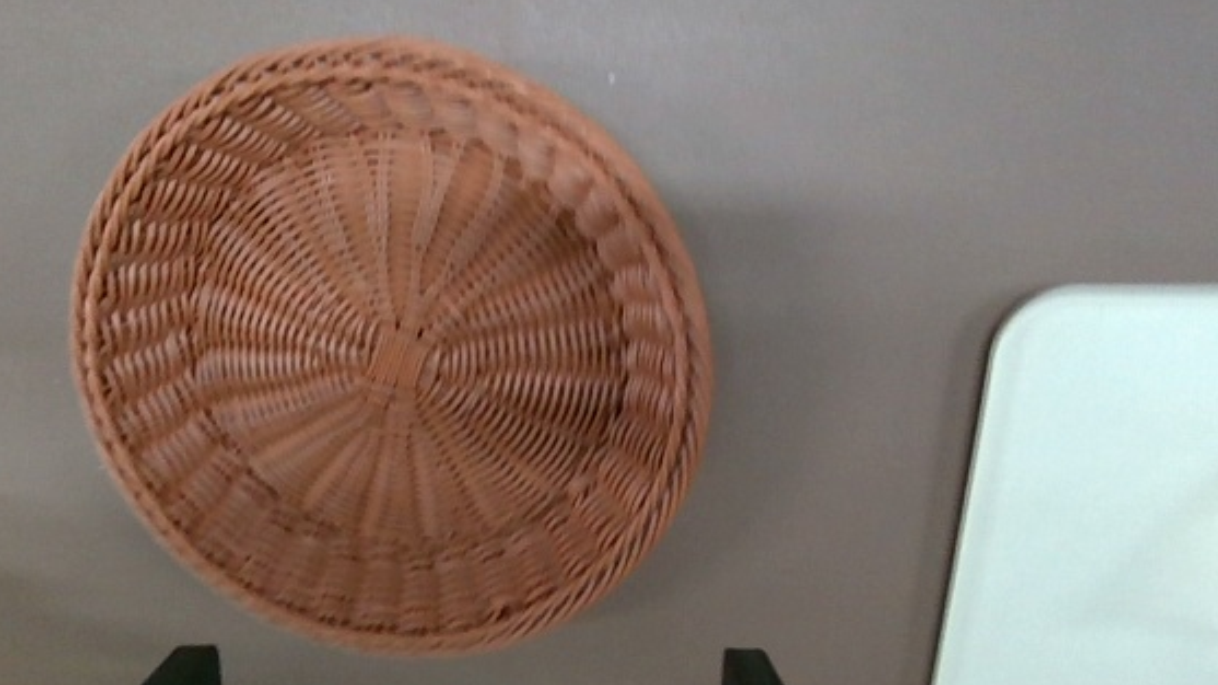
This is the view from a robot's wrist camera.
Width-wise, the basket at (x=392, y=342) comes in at 29 centimeters.
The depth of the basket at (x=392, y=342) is 42 centimeters.
